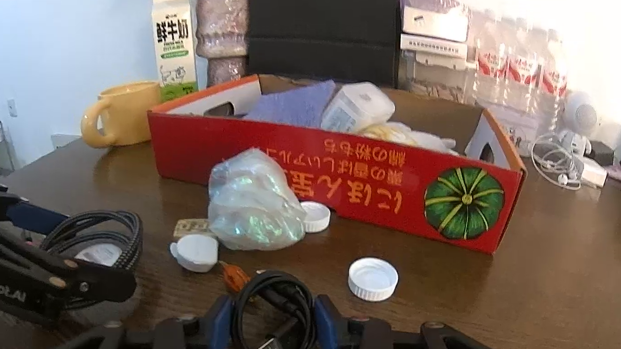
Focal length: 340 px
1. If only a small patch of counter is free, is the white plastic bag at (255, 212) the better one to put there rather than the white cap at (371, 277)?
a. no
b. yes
a
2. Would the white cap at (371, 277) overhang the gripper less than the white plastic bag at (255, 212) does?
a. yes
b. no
a
